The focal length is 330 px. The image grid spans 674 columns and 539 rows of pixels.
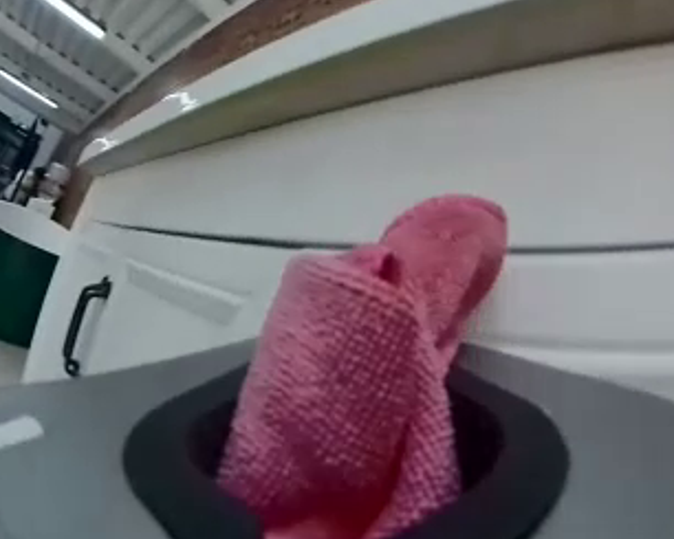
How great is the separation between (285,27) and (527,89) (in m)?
1.687

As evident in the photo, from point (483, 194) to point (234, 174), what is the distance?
0.647 ft

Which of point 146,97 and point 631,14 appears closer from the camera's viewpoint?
point 631,14

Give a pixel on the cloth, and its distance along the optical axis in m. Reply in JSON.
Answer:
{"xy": [366, 403], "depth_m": 0.071}

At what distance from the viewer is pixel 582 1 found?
8.6cm

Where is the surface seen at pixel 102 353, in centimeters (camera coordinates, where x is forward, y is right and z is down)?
(31.9, -23.7, 9.8)

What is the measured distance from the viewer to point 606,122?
103mm

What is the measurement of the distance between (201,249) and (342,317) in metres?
0.210

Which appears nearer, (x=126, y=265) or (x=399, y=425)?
(x=399, y=425)

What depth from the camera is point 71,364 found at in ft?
1.091

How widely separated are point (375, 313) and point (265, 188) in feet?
0.580

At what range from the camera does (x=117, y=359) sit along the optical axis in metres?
0.296

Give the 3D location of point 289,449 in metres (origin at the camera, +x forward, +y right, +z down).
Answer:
(0.070, -0.010, 0.038)

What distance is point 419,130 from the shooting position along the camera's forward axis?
16.0 cm

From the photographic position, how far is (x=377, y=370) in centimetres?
7.1

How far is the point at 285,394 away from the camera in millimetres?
72

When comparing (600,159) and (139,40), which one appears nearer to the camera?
(600,159)

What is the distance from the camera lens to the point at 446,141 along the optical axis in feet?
0.488
